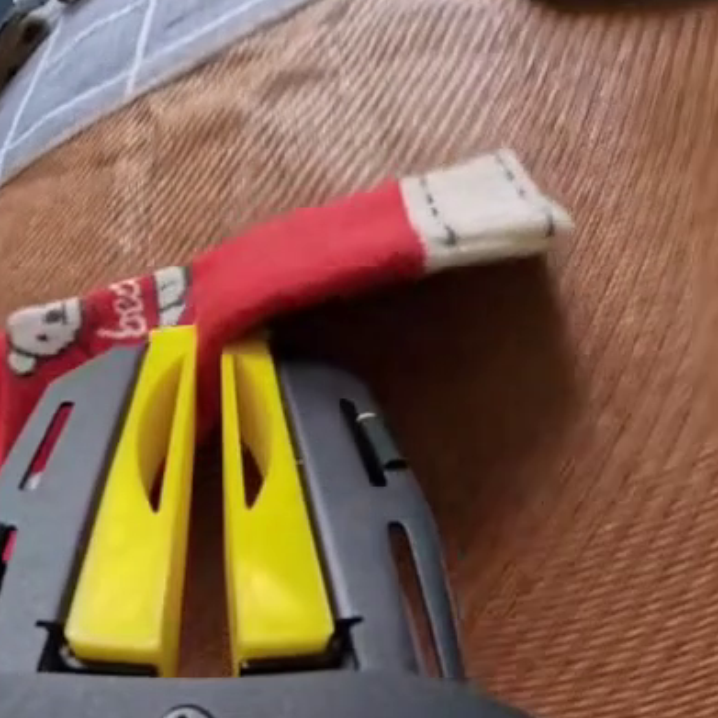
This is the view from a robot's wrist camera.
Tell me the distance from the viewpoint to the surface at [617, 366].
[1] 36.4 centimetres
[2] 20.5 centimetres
[2]
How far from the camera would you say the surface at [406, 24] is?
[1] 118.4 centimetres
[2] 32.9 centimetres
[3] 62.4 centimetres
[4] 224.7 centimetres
[2]
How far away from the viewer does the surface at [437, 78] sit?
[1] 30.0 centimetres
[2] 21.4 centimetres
[1]
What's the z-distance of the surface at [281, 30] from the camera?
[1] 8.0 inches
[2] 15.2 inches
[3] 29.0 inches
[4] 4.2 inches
[2]
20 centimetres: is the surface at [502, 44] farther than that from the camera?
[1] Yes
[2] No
[1]
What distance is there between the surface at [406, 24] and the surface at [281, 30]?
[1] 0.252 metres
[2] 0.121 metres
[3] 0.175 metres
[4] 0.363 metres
[2]
